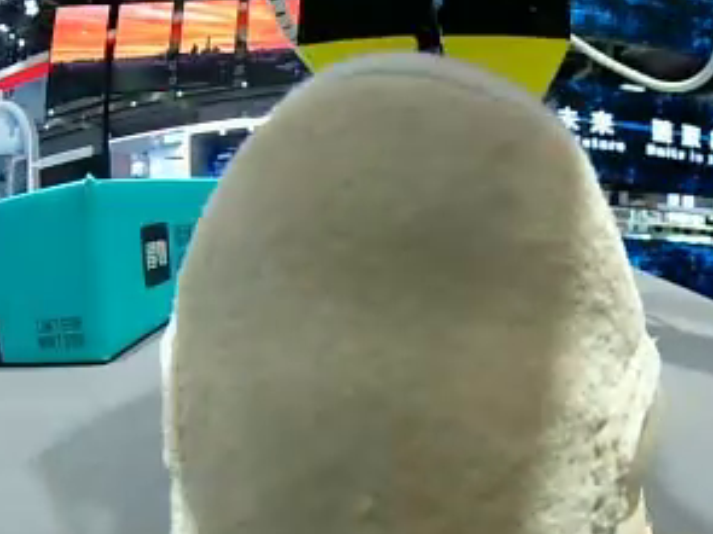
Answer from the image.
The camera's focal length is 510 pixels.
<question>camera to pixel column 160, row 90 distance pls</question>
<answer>Approx. 483.0 centimetres.</answer>
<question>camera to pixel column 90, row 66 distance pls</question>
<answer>Approx. 481.2 centimetres.</answer>
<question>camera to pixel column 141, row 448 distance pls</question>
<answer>Approx. 22.6 centimetres.</answer>
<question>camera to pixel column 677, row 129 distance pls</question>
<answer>Approx. 257.0 centimetres.</answer>
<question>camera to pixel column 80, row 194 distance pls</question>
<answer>Approx. 34.6 centimetres.</answer>
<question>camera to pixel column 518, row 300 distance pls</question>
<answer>Approx. 5.0 centimetres.</answer>
